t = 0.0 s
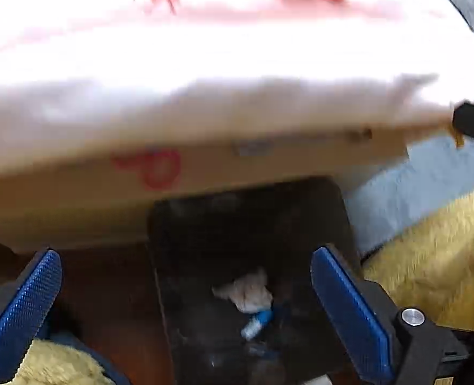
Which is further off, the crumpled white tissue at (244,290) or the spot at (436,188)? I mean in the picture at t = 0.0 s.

the spot at (436,188)

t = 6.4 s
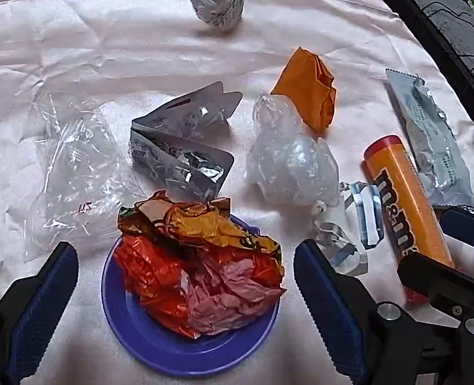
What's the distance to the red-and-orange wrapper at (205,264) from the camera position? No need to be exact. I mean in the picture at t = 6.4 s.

approximately 5 in

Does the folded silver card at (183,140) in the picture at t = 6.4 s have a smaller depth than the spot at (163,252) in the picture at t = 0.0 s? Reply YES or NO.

YES

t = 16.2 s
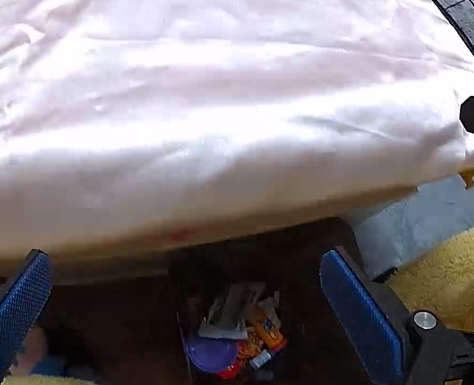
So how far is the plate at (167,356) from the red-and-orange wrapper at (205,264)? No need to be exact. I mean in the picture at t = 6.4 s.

approximately 2 in

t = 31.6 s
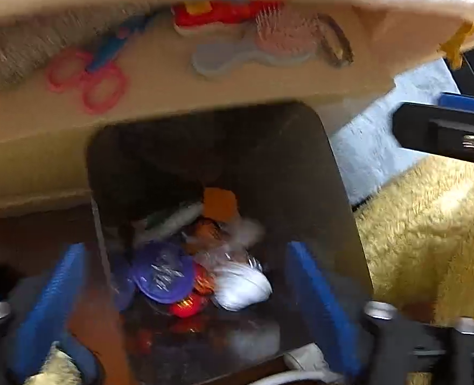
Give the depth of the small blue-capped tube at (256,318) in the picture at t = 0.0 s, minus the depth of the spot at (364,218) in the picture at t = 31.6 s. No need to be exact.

4 in

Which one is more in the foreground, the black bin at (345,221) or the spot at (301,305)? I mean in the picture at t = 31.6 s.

the spot at (301,305)

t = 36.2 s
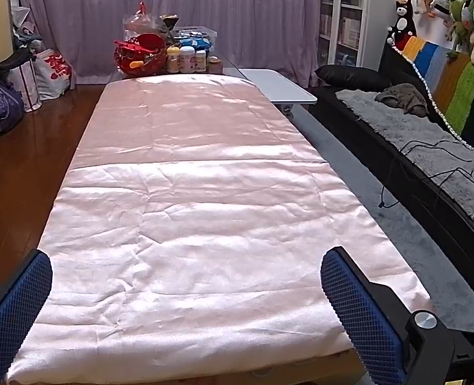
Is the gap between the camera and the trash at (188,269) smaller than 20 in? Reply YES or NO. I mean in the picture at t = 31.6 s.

YES

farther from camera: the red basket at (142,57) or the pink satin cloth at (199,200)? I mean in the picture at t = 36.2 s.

the red basket

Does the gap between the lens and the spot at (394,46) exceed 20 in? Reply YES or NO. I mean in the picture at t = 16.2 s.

NO

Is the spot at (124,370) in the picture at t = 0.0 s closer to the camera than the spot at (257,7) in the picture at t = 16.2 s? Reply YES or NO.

NO

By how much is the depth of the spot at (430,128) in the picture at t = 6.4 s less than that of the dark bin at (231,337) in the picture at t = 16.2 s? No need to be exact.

9 in

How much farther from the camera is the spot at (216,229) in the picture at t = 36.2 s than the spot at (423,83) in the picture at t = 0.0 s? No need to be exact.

12 in

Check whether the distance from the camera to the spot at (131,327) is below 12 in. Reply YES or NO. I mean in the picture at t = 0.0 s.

NO

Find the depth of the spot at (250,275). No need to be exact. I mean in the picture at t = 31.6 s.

approximately 17 in

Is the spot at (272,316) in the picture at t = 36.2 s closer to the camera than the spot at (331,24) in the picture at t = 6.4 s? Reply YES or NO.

NO

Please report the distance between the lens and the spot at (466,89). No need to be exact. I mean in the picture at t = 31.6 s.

approximately 29 in

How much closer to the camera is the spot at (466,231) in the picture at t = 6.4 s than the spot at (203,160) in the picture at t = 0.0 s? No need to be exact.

5 in

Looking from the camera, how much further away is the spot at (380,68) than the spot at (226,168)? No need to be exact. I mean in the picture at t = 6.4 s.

approximately 4 in

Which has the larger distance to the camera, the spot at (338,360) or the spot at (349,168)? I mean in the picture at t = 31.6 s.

the spot at (349,168)

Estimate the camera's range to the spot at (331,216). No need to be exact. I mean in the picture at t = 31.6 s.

approximately 10 in

